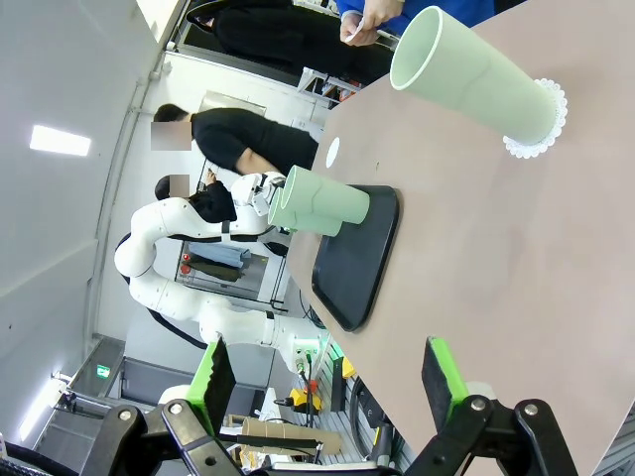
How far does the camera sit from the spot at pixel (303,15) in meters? Estimated at 2.0 metres.
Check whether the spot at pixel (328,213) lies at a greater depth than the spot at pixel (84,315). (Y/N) N
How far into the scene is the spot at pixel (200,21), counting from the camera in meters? I'd say 2.1 metres.
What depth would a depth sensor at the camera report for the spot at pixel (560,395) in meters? Maybe 0.2 metres.
